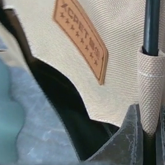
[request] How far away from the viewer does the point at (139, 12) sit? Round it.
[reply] 5in
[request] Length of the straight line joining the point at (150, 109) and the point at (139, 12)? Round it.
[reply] 2in
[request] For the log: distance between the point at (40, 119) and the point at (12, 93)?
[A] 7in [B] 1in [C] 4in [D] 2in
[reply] [C]
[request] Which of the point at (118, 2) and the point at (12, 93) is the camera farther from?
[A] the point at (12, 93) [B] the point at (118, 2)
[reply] [A]
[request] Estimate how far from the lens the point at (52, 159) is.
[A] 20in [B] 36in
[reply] [A]
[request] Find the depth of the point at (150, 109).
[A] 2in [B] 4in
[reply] [B]
